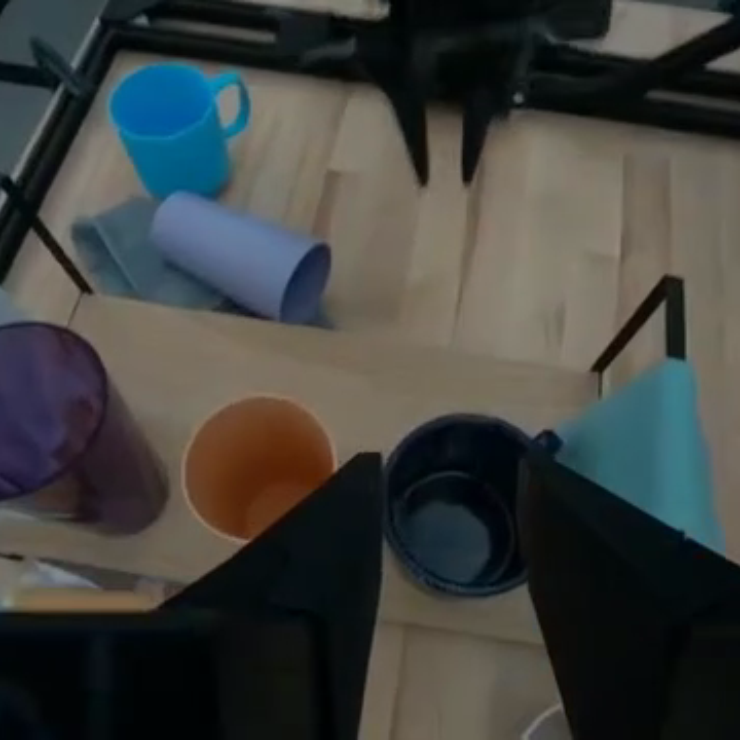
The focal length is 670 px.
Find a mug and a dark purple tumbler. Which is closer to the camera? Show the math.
Mug: pixel (175, 161), depth ≈ 55.3 cm
Dark purple tumbler: pixel (23, 432), depth ≈ 35.2 cm
Compare the depths: 35.2 < 55.3
Closer to the camera: dark purple tumbler
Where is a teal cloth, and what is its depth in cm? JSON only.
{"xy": [632, 442], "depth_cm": 36.2}
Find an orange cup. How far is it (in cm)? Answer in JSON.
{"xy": [257, 459], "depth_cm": 39.8}
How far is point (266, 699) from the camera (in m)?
0.04
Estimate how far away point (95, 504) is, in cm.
34.8
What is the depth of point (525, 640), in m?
0.42
